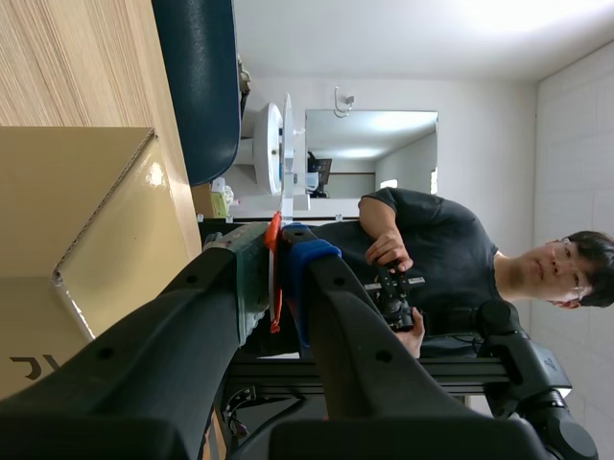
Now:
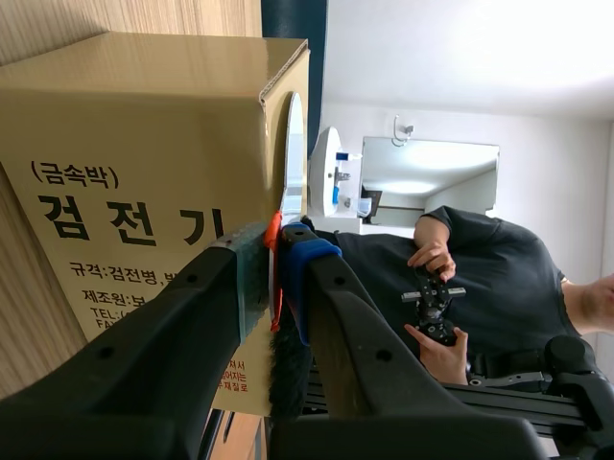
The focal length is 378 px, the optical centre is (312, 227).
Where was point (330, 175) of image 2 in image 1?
[274, 152]
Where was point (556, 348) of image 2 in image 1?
[487, 311]
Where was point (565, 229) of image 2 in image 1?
[501, 188]
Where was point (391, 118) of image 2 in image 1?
[332, 89]
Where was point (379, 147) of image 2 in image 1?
[322, 118]
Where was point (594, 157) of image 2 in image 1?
[524, 117]
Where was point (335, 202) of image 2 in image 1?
[281, 179]
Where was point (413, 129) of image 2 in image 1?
[353, 100]
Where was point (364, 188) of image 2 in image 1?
[312, 159]
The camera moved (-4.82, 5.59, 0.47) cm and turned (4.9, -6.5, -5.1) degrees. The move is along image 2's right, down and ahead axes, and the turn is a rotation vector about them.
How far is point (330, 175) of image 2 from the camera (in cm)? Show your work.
In image 1: (274, 152)
Lens distortion: small
Without the rotation = (274, 152) rotated by (-4.9, 6.5, 5.1) degrees = (322, 184)
Shift in y = 184 - 175 = 9 px, too small to triangulate
Depth by eye ≈ 245.0 cm
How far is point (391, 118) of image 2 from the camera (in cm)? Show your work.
In image 1: (332, 89)
Lens distortion: small
Without the rotation = (332, 89) rotated by (-4.9, 6.5, 5.1) degrees = (385, 127)
Shift in y = 127 - 118 = 9 px, too small to triangulate
Depth by eye ≈ 257.1 cm
